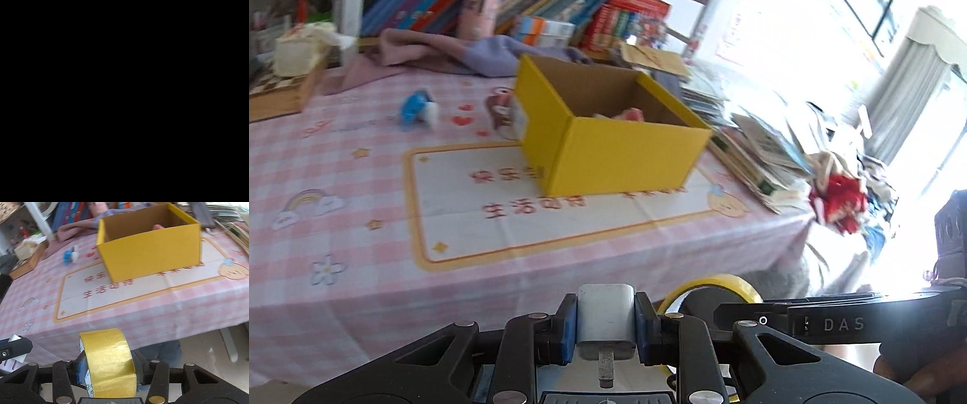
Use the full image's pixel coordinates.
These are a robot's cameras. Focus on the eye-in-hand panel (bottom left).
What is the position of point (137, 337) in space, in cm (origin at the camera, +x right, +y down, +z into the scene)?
(3.5, 9.0, 40.9)

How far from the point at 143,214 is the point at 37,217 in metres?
0.570

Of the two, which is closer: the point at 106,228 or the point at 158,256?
the point at 158,256

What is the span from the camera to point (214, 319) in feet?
1.253

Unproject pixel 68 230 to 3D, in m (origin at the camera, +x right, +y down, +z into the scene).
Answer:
(-0.264, -0.361, 0.681)

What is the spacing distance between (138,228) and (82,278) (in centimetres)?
25.8

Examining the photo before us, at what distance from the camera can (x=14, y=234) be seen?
3.037 feet

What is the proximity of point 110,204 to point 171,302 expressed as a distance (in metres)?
0.693

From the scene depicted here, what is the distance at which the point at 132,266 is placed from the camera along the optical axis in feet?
1.238

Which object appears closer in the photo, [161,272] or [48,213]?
[161,272]

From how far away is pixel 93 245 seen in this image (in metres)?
0.608

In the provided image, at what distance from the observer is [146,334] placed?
0.401 metres

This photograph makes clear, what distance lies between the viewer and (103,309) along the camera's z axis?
367 millimetres

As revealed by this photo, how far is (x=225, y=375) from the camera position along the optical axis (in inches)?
31.32

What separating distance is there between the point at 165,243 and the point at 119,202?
0.526 metres

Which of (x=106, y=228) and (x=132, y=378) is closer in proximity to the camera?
(x=132, y=378)

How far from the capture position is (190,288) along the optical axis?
341 mm
